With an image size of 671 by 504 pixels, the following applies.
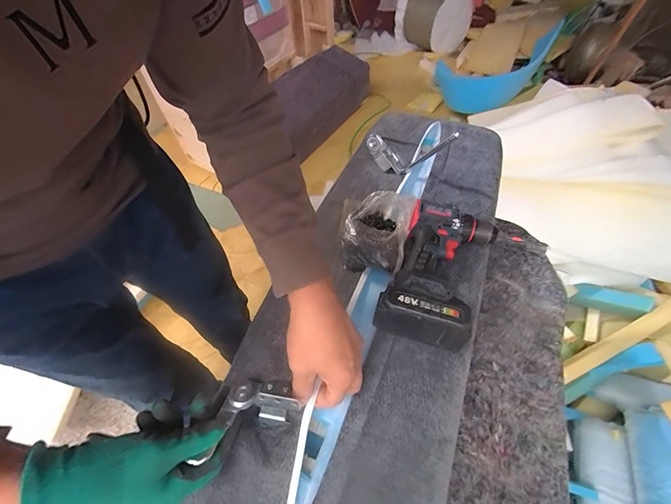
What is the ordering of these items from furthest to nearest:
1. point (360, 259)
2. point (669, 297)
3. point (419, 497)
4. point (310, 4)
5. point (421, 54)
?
point (421, 54) → point (310, 4) → point (669, 297) → point (360, 259) → point (419, 497)

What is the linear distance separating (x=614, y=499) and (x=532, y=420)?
57.9 cm

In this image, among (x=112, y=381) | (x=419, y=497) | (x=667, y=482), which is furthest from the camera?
(x=667, y=482)

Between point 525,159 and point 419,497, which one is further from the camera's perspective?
point 525,159

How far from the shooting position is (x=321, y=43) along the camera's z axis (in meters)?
2.069

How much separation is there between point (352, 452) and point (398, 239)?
0.957 ft

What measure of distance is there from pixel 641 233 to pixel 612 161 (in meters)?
0.245

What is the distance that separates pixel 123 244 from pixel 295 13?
1.950 meters

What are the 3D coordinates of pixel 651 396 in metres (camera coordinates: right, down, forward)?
(0.830, 0.378, 0.834)

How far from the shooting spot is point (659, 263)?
0.999 meters

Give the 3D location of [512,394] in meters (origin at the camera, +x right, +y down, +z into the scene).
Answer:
(0.283, 0.227, 0.507)

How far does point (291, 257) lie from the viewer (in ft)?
1.106

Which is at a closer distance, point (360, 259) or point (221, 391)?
point (221, 391)

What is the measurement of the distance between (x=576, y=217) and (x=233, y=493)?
1.253 m

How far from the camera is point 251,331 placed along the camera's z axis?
1.512 ft

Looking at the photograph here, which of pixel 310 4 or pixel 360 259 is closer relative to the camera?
pixel 360 259

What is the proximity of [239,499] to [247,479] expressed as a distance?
0.020 m

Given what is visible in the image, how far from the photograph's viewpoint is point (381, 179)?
0.641 m

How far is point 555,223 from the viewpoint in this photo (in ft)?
3.682

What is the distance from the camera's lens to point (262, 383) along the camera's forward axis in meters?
0.412

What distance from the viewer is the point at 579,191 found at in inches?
41.67

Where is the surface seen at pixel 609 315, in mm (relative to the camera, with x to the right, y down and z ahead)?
(867, 202, 1006)

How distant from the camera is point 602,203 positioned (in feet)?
3.391
